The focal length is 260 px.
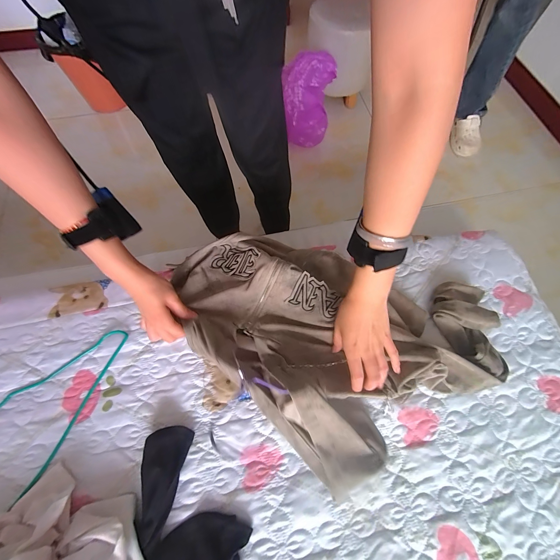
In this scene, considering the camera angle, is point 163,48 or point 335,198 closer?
point 163,48

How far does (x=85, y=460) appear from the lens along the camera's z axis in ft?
1.232

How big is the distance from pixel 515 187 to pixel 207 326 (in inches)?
56.67

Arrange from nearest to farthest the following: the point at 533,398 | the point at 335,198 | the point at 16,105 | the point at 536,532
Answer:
the point at 16,105 < the point at 536,532 < the point at 533,398 < the point at 335,198

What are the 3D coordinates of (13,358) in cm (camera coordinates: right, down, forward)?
(-43.7, 12.9, 42.8)

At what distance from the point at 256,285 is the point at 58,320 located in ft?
1.166

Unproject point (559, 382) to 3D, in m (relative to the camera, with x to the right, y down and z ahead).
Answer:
(0.468, 0.171, 0.437)

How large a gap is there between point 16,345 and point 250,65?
60.3cm

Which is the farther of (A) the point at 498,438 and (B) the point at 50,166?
(A) the point at 498,438

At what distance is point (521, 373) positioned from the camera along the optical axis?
1.429ft

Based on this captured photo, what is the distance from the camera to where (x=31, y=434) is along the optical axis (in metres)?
0.386

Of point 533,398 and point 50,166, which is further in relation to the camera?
point 533,398

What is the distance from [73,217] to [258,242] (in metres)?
0.265

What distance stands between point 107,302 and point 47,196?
245mm

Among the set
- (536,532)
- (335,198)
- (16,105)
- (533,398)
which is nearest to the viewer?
(16,105)

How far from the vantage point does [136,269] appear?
1.116ft

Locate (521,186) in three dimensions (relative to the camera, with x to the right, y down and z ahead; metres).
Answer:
(1.051, -0.407, 1.135)

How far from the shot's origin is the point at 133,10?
35.6cm

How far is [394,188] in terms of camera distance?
0.252 metres

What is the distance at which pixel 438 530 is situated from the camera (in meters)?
0.355

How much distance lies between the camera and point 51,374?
1.376 ft

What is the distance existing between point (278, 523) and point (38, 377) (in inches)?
16.79

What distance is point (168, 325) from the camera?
0.364m
